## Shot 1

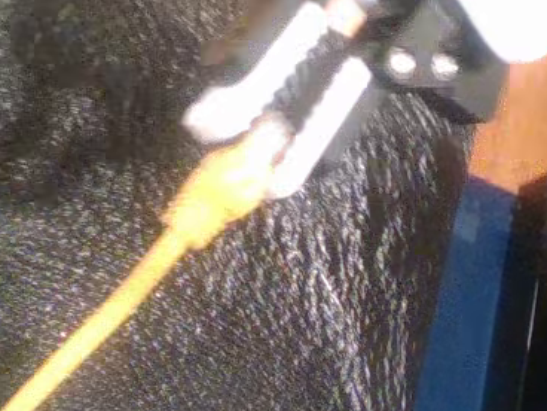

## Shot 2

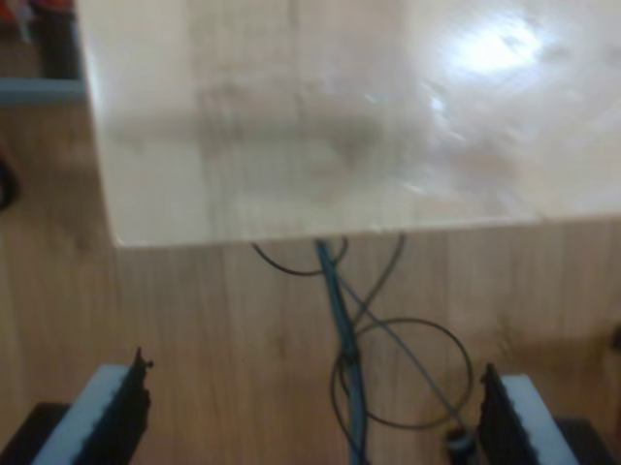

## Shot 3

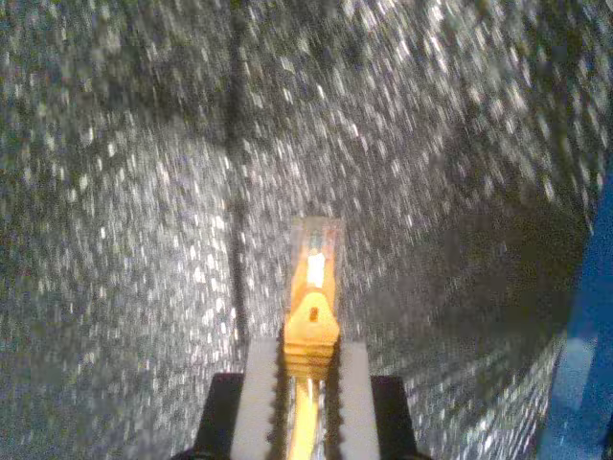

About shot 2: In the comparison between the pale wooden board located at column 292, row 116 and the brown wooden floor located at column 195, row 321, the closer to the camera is the pale wooden board.
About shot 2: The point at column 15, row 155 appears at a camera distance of 39.9 inches.
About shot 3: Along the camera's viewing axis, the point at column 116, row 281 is 9.9 inches out.
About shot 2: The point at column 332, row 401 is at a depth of 42.8 inches.
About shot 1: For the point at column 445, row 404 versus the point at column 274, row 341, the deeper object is the point at column 445, row 404.
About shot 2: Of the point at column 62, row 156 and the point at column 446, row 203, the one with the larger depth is the point at column 62, row 156.
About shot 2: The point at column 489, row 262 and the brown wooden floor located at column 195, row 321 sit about 20.7 inches from each other.
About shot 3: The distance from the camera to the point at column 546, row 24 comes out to 9.2 inches.
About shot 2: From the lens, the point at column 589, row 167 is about 9.5 inches away.
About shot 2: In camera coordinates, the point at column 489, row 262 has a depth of 39.6 inches.
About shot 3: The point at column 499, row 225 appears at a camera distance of 11.3 inches.
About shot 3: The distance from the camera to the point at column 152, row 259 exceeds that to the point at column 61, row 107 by 1.6 inches.
